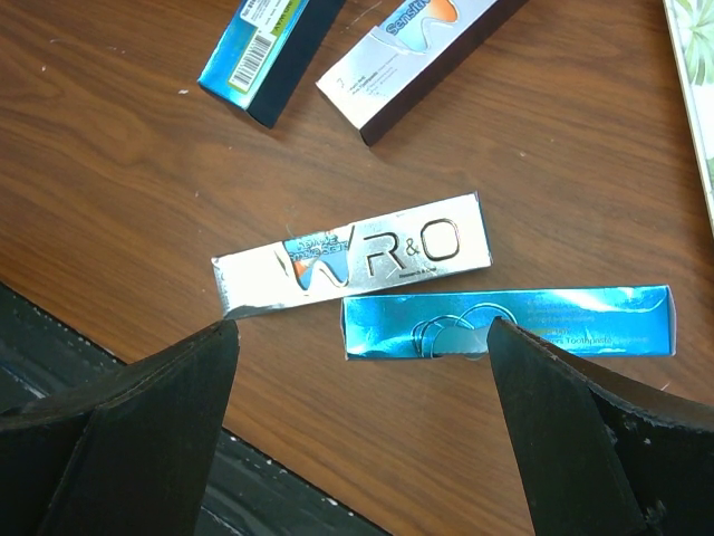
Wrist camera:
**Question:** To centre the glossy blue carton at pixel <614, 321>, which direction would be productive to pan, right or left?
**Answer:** Right.

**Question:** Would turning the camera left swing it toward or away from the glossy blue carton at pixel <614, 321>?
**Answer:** Away from.

